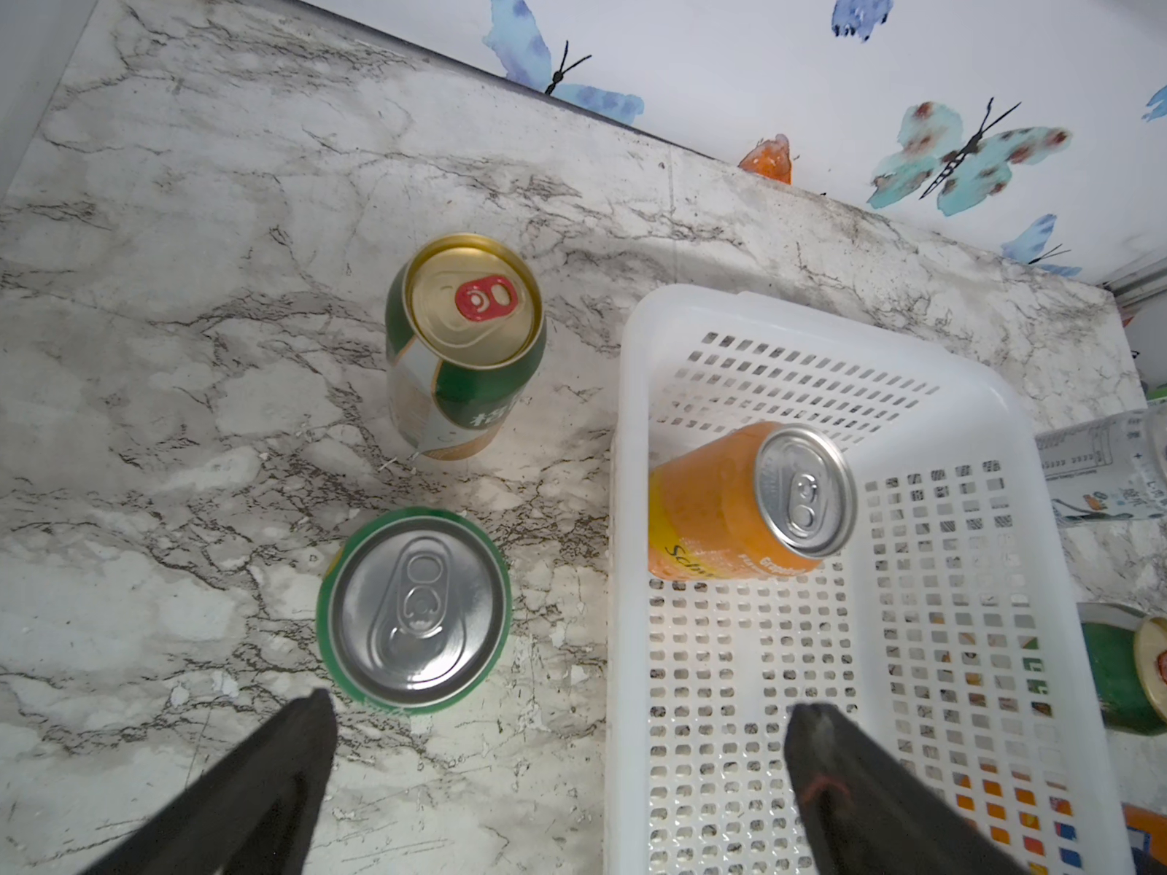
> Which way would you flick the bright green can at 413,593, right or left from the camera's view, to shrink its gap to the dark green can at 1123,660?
right
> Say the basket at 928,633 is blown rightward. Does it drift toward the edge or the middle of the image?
the edge
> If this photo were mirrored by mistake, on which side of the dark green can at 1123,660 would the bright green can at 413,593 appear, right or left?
right
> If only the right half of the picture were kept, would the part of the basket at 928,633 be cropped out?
no
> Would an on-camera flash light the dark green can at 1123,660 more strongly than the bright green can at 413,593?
no
